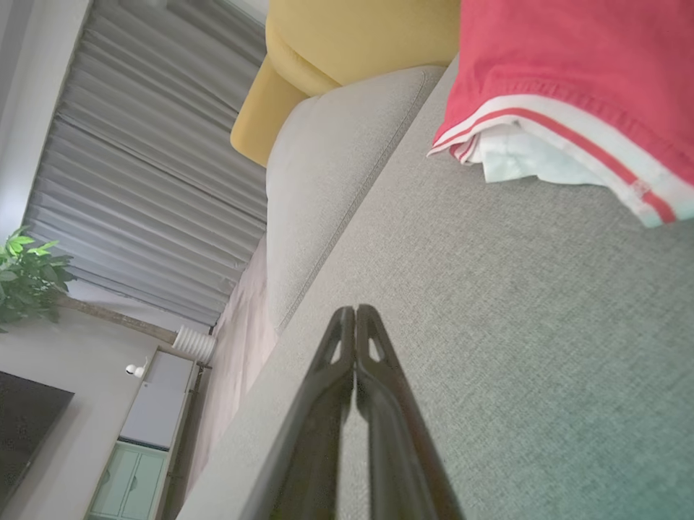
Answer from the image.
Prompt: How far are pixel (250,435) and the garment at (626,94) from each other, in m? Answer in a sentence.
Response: They're about 0.40 m apart.

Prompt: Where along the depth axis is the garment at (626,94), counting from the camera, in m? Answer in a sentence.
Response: That's 0.12 m.

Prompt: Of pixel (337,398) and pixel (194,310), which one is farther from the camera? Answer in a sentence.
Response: I'd go with pixel (194,310).

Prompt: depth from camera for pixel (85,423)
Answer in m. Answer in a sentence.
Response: The depth is 2.30 m.

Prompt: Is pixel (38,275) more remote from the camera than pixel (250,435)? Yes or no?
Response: Yes

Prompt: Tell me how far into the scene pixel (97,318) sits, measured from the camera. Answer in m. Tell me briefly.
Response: About 3.18 m.

